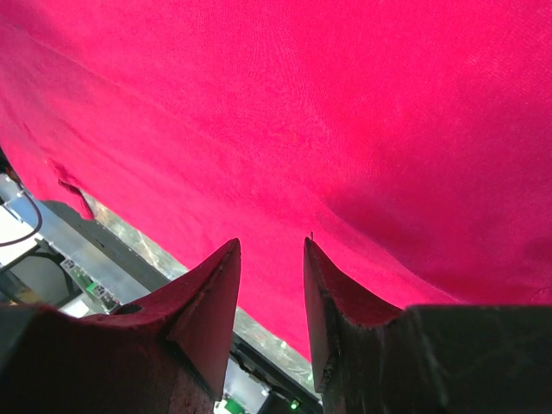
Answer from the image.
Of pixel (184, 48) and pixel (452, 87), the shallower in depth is pixel (452, 87).
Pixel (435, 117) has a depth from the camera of 4.3 inches.
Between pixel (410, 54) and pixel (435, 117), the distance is 0.8 inches.
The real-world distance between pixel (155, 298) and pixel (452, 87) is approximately 4.0 inches.
